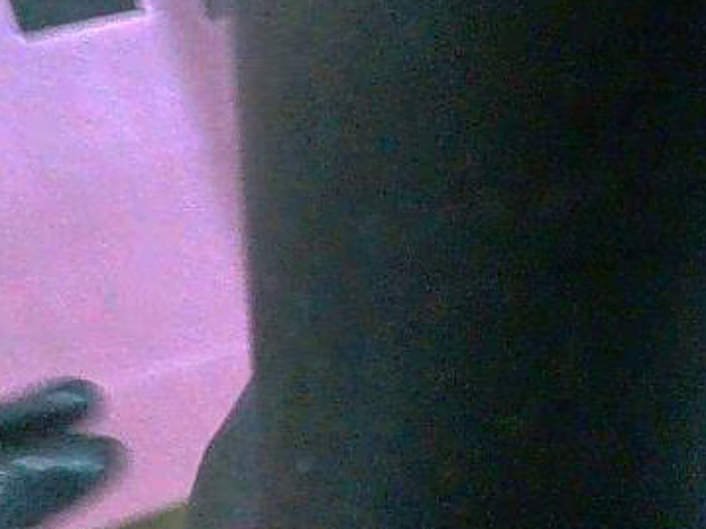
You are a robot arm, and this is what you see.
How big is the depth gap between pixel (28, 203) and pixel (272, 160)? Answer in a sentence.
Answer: The extra depth of pixel (28, 203) over pixel (272, 160) is 41.7 cm.
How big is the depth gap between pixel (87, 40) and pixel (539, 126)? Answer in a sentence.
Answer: The extra depth of pixel (87, 40) over pixel (539, 126) is 39.6 cm.
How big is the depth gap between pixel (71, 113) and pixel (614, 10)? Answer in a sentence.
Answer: The extra depth of pixel (71, 113) over pixel (614, 10) is 41.2 cm.
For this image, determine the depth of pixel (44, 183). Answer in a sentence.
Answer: Seen from the camera, pixel (44, 183) lies at a depth of 47.5 cm.
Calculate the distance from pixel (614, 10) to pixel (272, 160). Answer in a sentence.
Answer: From pixel (614, 10) to pixel (272, 160) it is 2.6 cm.
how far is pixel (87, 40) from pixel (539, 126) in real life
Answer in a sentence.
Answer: The distance from pixel (539, 126) to pixel (87, 40) is 44.3 cm.
